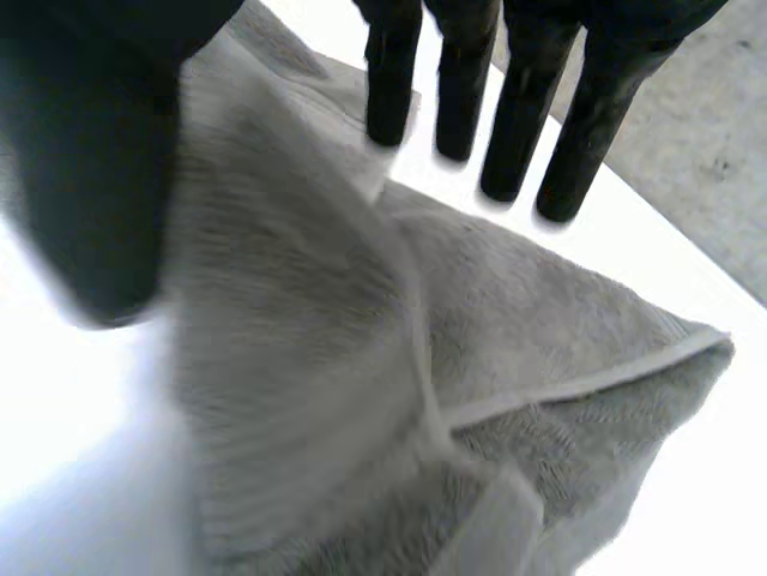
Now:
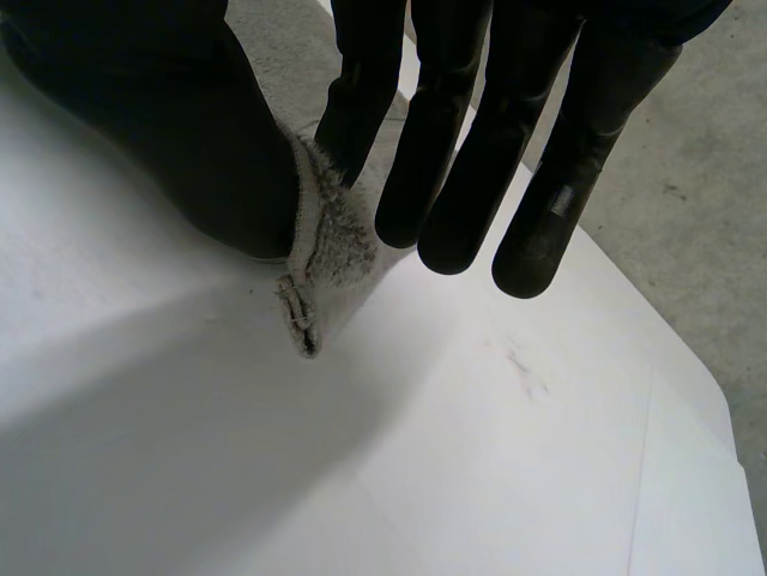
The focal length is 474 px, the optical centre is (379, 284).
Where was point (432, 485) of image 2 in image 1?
out of view
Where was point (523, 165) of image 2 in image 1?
[703, 255]
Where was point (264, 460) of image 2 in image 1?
out of view
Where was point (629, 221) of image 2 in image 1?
out of view
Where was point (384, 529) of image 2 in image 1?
out of view
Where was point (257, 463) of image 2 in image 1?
out of view
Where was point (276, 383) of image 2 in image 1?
out of view
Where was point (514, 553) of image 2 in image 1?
out of view
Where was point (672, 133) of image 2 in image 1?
out of view
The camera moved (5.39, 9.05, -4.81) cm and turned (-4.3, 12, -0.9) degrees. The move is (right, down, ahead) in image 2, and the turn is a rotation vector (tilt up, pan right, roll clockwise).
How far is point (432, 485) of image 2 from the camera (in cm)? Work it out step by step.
In image 1: out of view, so can't triangulate
Depth ≈ 20.2 cm
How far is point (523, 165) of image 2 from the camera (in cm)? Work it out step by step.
In image 1: (703, 255)
Lens distortion: small
Without the rotation = (703, 255) rotated by (4.3, -12, 0.9) degrees = (576, 228)
Disparity in y = 228 − 165 = 63 px
Pixels from centre = 228 − 284 = -56 px
Depth = (focal length × move down − pixels from centre × move ahead) / disparity = (474 × 9.05 − (-56) × (-4.81)) / 63 = (4289.7 − 269.36) / 63 = 4020.34 / 63 = 63.8 cm
